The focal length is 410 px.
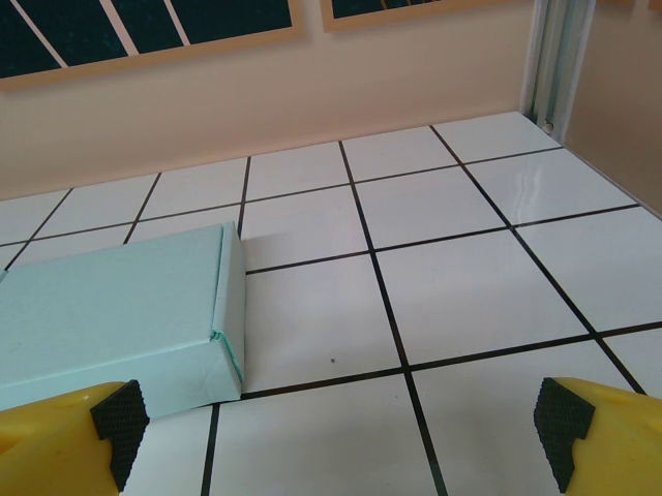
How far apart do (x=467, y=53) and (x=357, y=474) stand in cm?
43.1

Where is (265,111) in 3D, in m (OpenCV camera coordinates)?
(-0.073, -0.157, 0.454)

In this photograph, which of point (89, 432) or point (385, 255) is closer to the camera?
point (89, 432)

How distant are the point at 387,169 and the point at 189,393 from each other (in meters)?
0.26

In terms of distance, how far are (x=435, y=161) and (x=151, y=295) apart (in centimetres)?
27.3

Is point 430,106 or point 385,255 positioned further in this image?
point 430,106

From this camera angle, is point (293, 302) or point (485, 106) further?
point (485, 106)

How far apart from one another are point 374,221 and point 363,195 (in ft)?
0.14

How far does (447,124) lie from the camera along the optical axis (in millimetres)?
438

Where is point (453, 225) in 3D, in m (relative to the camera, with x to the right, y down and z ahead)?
(0.090, -0.020, 0.300)

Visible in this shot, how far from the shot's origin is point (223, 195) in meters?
0.39

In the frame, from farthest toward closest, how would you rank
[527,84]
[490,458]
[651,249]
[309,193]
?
1. [527,84]
2. [309,193]
3. [651,249]
4. [490,458]

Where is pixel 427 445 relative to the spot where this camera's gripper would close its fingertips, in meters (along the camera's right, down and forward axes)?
(0.041, 0.051, 0.086)

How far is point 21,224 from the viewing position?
39.7 cm

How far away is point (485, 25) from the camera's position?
0.42 m

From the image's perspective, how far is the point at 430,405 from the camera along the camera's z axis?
19.4cm

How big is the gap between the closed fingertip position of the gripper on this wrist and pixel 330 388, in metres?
0.12

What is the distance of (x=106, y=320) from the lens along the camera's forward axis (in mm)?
209

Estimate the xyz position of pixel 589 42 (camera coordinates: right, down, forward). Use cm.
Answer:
(25.6, -20.8, 40.1)

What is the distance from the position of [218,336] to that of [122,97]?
0.36 m

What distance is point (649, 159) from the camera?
34.4cm

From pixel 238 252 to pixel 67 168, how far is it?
330 millimetres

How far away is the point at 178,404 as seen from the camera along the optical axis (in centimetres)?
20.6

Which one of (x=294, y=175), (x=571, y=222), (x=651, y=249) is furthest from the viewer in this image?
(x=294, y=175)

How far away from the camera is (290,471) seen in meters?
0.18

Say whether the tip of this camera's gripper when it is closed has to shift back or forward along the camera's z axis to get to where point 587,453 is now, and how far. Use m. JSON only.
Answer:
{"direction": "back", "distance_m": 0.017}

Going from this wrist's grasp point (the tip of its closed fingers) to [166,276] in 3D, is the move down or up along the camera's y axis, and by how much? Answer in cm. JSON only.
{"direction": "up", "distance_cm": 2.1}
